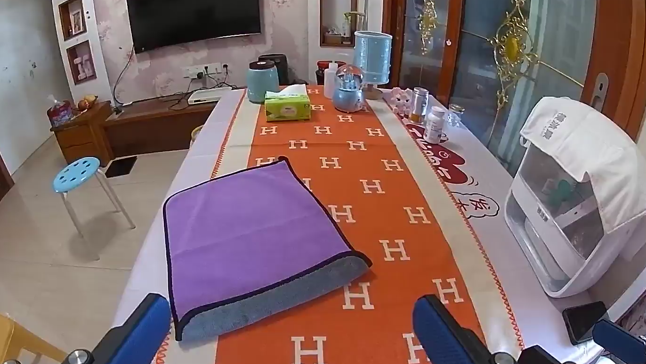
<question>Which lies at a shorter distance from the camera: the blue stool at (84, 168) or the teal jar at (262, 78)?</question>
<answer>the teal jar</answer>
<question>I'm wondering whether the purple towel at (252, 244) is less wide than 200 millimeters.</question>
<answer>no</answer>
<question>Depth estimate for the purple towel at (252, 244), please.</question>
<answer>approximately 470 millimeters</answer>
